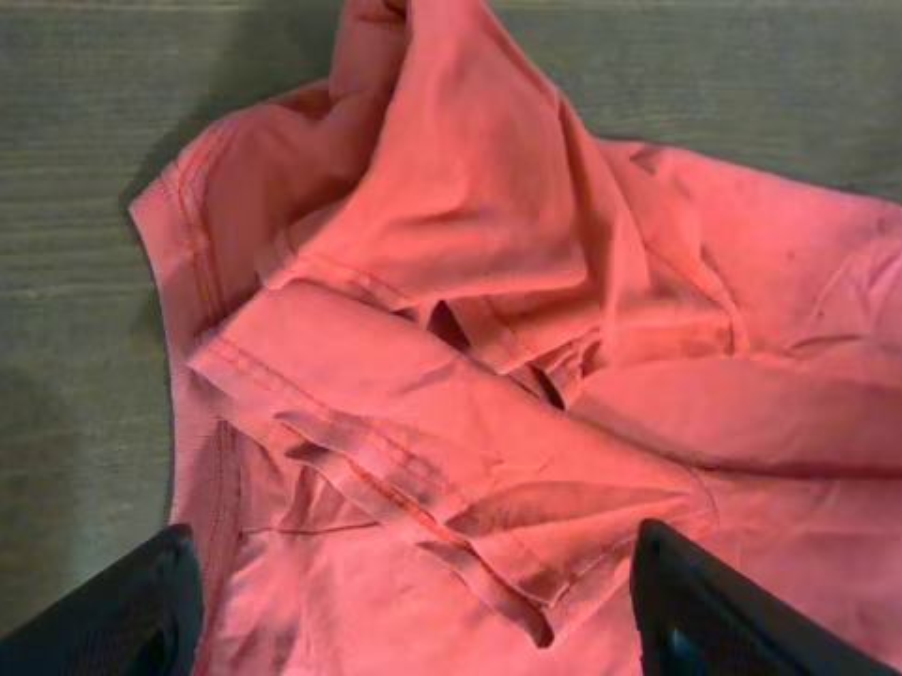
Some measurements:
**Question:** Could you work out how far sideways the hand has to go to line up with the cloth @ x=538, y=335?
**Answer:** Right by 1.8 inches.

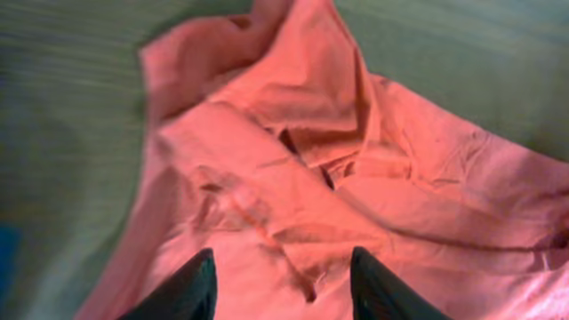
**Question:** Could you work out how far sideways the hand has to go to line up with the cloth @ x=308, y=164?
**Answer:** Right by 0.8 inches.

